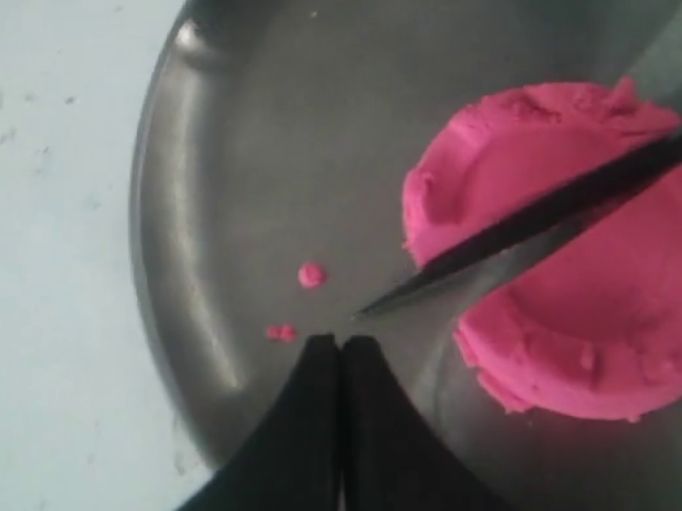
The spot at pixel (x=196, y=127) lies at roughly 0.206 meters from the camera.
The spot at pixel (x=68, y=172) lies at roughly 0.227 meters from the camera.
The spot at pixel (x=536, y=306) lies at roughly 0.136 meters from the camera.
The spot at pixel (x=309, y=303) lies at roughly 0.182 meters from the camera.
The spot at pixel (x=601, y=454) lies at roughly 0.149 meters from the camera.
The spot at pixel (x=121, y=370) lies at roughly 0.197 meters from the camera.
